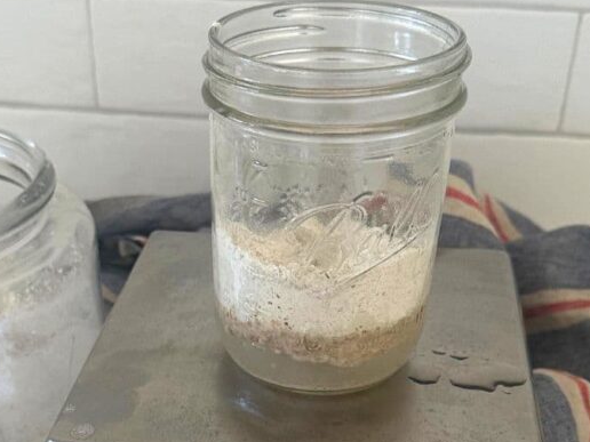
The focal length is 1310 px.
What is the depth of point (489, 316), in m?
0.504
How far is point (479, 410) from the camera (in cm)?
45.0
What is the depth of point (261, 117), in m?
0.423
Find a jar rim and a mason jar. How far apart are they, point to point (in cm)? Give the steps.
Jar rim: at (333, 70), depth ≈ 42.7 cm
Mason jar: at (328, 184), depth ≈ 43.8 cm
Offset across the image ≈ 3.6 cm
Depth offset = 43.8 − 42.7 = 1.1 cm
Distance = √(offset across the image² + depth offset²) = √(3.6² + 1.1²) = 3.8 cm
